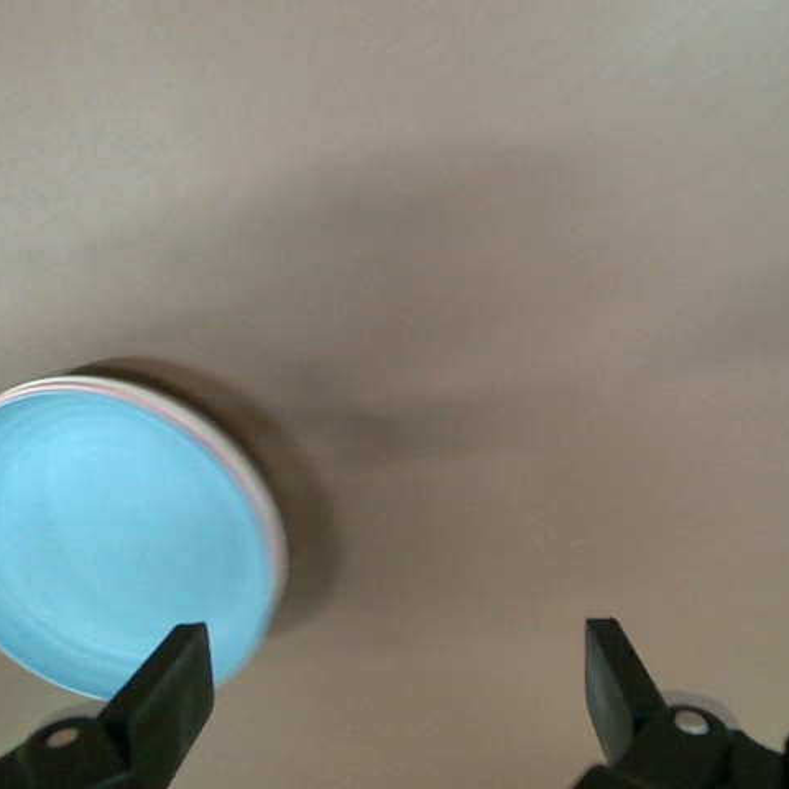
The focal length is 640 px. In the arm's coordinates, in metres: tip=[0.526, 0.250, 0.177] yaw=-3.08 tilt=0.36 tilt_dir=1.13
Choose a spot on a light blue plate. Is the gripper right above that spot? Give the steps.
Light blue plate: at (94, 526)
Where the gripper would land: (479, 370)
Error right in the image ≈ -0.216 m
Error up in the image ≈ -0.094 m
Image right, in the arm's axes = (cos(yaw), sin(yaw)) = (cos(-3.08), sin(-3.08)) = (-0.998, -0.062)
Image up, in the arm's axes = (-sin(yaw), cos(yaw)) = (0.062, -0.998)
Move = error right × image right + error up × image up = -0.216 × (-0.998, -0.062) + (-0.094) × (0.062, -0.998) = (0.210, 0.107) m
Target = tip + move = (0.526, 0.250) + (0.210, 0.107) = (0.736, 0.357) m
Distance to move = √(0.210² + 0.107²) = 0.236 m
Lined up (within 0.02 m)? 0.236 ≥ 0.02, so no
